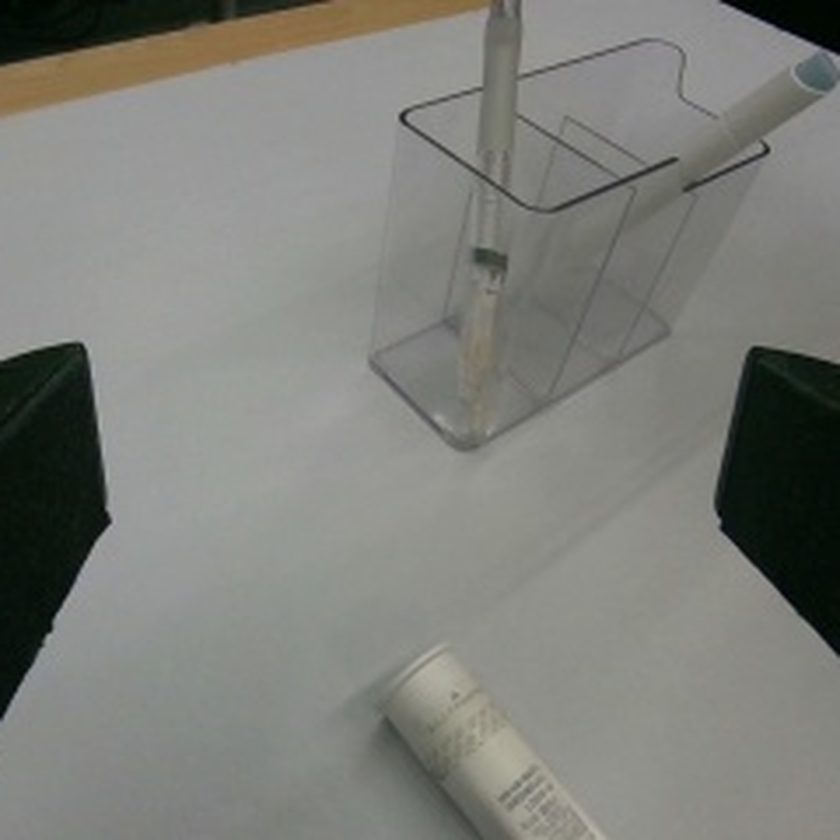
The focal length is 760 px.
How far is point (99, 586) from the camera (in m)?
0.229
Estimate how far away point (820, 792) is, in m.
0.206
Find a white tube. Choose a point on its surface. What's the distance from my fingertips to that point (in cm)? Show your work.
Where the fingertips would meet: at (390, 387), depth ~ 10.8 cm
White tube: at (509, 796), depth ~ 17.9 cm
Ahead = object depth - fingertip depth = 17.9 - 10.8 = 7.1 cm
Right of the fingertips ~ 3.1 cm
Down from the fingertips ~ 9.3 cm
Straight-line distance = sqrt(ahead**2 + right**2 + down**2) = sqrt(7.1**2 + 3.1**2 + 9.3**2) = 12.1 cm
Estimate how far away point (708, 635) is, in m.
0.235
